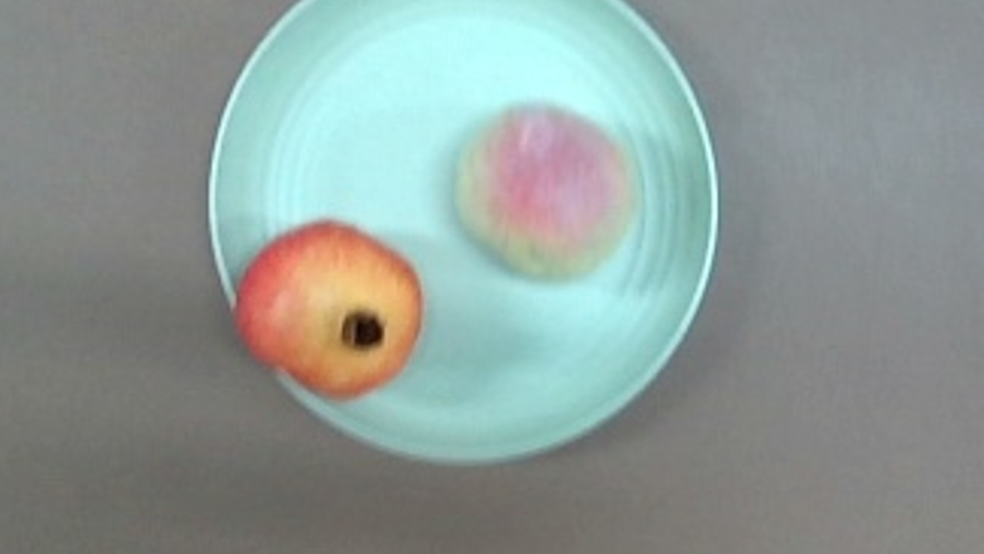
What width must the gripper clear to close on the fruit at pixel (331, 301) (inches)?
2.9 inches.

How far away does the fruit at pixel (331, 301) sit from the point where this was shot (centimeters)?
47.1 centimeters.

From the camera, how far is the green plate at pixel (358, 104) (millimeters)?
527 millimeters.

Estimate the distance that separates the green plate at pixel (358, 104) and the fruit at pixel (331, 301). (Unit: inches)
4.3 inches.

